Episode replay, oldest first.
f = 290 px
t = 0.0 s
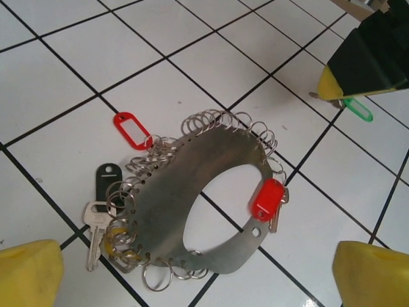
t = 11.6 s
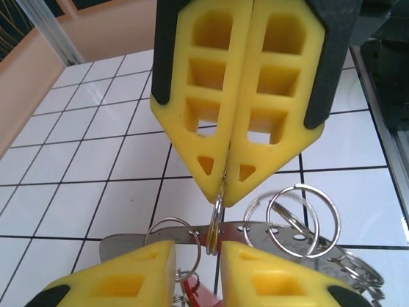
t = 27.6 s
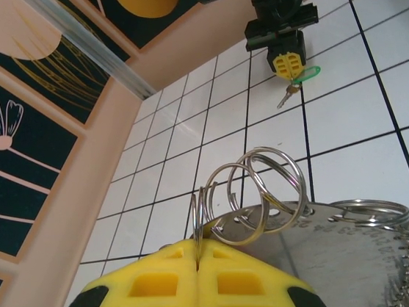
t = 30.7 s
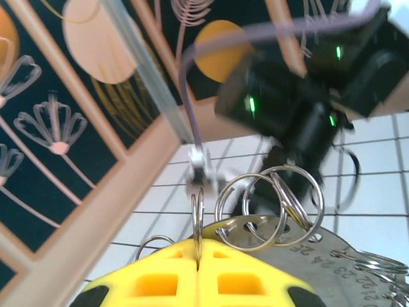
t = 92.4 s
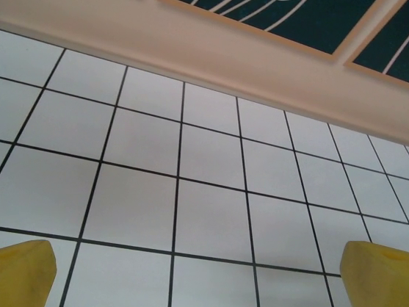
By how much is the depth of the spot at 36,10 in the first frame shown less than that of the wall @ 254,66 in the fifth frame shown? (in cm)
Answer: 20.8 cm
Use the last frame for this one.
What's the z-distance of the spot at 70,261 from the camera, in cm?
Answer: 27.9 cm
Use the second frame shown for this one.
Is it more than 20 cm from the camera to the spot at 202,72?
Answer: nope
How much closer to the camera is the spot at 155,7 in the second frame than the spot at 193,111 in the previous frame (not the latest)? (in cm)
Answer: 25.5 cm
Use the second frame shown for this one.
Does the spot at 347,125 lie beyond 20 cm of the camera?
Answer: yep
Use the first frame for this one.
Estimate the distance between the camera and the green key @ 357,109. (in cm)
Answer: 40.0 cm
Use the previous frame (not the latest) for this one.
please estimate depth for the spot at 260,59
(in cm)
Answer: 24.9 cm
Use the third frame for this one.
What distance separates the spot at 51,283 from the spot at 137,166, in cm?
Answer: 29.8 cm
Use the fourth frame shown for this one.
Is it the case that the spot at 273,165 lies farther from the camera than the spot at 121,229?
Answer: nope
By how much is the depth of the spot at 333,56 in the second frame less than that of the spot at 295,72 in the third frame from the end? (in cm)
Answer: 37.1 cm
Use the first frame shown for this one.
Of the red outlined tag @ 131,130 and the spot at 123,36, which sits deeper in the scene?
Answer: the spot at 123,36
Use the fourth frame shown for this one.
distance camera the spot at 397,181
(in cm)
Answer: 50.6 cm
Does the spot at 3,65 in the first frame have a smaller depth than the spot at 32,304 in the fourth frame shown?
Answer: yep
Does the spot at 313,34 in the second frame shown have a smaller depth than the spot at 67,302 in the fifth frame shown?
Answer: yep
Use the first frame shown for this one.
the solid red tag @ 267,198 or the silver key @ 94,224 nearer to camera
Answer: the silver key
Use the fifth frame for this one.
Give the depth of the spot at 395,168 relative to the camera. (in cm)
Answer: 57.3 cm
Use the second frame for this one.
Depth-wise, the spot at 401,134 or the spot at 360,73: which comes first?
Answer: the spot at 401,134
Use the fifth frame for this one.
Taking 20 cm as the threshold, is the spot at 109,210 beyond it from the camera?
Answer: yep
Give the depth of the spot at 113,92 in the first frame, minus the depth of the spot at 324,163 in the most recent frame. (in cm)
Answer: -20.7 cm
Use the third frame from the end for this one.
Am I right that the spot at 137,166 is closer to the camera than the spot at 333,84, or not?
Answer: nope
